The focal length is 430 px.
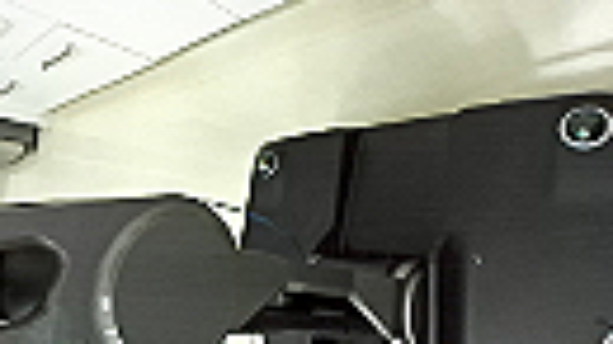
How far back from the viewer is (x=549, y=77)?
82.3 cm

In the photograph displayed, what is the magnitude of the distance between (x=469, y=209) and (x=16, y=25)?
4.823 ft

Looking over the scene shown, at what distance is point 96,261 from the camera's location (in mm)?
251

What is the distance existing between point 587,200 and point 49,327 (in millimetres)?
563

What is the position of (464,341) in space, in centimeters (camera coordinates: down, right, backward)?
(22.5, 20.8, -56.1)

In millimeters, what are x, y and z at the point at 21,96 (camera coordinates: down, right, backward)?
(-370, -1396, -2063)

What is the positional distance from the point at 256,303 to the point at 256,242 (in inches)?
20.01

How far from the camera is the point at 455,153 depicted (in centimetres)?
62.1

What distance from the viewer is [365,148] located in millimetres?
796

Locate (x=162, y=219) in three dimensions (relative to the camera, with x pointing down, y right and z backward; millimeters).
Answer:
(31, -95, -280)

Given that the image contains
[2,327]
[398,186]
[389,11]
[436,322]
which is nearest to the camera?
[2,327]

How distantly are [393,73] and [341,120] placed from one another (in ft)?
0.557

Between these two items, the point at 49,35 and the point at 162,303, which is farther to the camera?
the point at 49,35

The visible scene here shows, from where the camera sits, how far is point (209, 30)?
1.339m

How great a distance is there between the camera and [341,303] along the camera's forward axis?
0.515m

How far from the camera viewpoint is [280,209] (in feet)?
2.719

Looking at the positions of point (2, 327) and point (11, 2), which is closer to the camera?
point (2, 327)

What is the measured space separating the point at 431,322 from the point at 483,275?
9.5cm

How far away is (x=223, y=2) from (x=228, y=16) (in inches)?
2.87

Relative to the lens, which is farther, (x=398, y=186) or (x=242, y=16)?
(x=242, y=16)

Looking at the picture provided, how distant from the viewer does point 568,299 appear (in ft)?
1.674

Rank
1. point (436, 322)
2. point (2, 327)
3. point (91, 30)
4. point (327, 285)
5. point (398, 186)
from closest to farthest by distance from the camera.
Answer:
point (2, 327) < point (327, 285) < point (436, 322) < point (398, 186) < point (91, 30)

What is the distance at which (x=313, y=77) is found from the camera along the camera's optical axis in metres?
1.173
